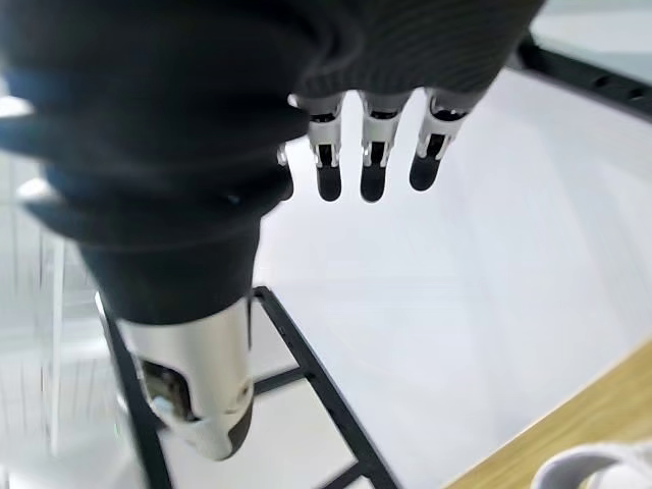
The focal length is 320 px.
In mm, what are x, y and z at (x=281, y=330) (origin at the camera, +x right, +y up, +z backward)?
(-62, -148, -677)

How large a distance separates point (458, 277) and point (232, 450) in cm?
40.0

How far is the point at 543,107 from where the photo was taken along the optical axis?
0.372 metres

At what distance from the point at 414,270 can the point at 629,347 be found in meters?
0.251

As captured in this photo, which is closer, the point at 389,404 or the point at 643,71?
the point at 643,71

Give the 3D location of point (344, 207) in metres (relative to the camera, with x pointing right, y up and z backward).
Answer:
(0.063, 0.099, -0.596)

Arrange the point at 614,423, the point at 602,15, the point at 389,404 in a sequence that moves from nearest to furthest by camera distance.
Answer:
1. the point at 614,423
2. the point at 602,15
3. the point at 389,404

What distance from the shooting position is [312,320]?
2.153 ft

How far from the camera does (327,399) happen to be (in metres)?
0.589

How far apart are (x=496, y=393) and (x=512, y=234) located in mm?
202

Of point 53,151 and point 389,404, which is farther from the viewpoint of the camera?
point 389,404

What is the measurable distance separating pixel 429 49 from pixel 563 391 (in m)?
0.438

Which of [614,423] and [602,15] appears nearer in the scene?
[614,423]

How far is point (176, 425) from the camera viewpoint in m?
0.118

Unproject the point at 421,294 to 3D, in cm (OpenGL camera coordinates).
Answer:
(16.8, -5.2, -49.0)

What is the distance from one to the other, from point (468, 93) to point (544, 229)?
385 millimetres

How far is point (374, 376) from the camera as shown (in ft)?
1.802

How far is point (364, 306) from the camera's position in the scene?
56.5cm

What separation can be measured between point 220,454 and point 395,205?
459 mm

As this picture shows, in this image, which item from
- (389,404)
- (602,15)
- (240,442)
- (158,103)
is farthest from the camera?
(389,404)

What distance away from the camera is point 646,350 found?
27.6 cm

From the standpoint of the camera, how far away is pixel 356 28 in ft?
0.158

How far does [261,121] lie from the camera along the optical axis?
0.049 metres
